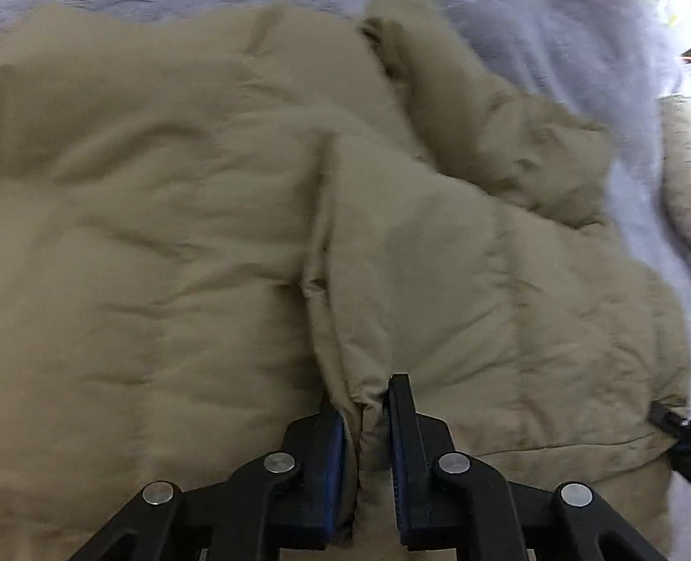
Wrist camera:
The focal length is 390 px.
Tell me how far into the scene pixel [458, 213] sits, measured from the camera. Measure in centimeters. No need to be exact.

16

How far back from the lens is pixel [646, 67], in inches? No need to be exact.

18

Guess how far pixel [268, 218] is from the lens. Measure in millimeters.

119

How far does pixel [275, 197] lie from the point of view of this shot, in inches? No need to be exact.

5

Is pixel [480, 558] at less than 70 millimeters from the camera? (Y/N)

Y

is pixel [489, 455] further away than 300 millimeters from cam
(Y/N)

N

